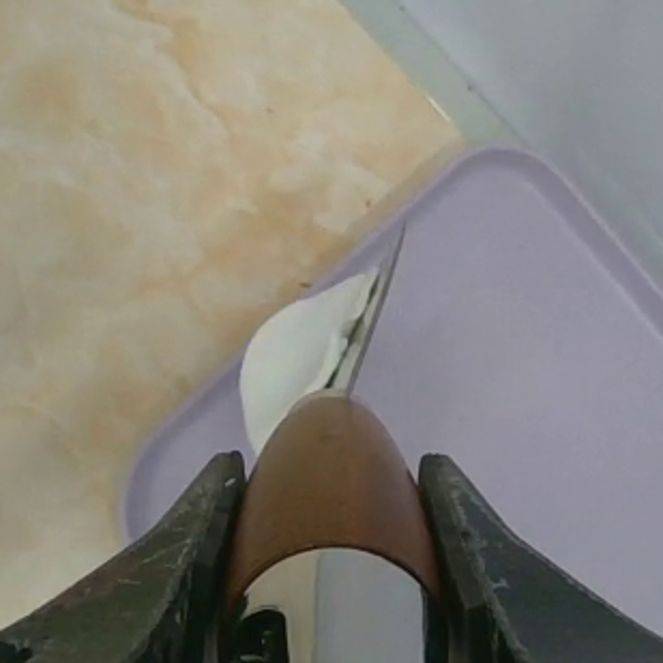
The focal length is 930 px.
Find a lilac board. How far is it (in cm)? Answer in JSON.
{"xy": [543, 376], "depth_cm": 35.8}
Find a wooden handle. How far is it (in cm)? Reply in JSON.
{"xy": [329, 490], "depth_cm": 11.8}
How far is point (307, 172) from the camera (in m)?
0.344
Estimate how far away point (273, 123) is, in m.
0.343
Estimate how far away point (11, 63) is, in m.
0.313
